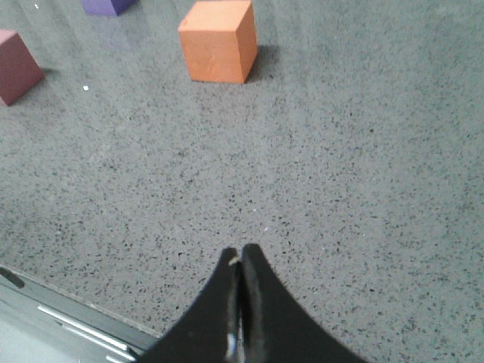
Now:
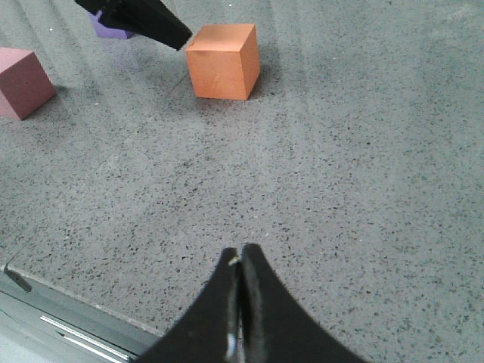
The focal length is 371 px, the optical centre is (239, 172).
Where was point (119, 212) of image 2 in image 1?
[113, 205]
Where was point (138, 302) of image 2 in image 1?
[133, 301]
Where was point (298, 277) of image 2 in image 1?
[299, 275]
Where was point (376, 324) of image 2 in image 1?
[380, 324]
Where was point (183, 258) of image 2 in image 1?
[179, 254]
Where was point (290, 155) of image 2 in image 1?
[289, 143]
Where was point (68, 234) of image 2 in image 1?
[60, 228]
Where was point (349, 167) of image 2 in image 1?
[351, 156]
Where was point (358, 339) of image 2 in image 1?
[362, 340]
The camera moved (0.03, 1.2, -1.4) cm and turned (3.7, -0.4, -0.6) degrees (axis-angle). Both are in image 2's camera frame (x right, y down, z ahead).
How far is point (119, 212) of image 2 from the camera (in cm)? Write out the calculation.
Same point in image 1: (113, 205)
Lens distortion: small
With the camera's turn undone = (113, 205) rotated by (-3.7, 0.4, 0.6) degrees = (114, 228)
Disparity in y = 228 − 212 = 16 px
Pixels from centre = 228 − 172 = 56 px
Depth = (focal length × move down − pixels from centre × move ahead) / disparity = (371 × 1.2 − 56 × (-1.4)) / 16 = (445.2 − (-78.4)) / 16 = 523.6 / 16 = 32.7 cm
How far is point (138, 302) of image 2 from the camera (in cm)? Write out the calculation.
Same point in image 1: (133, 301)
Lens distortion: small
With the camera's turn undone = (133, 301) rotated by (-3.7, 0.4, 0.6) degrees = (132, 327)
Disparity in y = 327 − 302 = 25 px
Pixels from centre = 327 − 172 = 155 px
Depth = (focal length × move down − pixels from centre × move ahead) / disparity = (371 × 1.2 − 155 × (-1.4)) / 25 = (445.2 − (-217)) / 25 = 662.2 / 25 = 26.5 cm
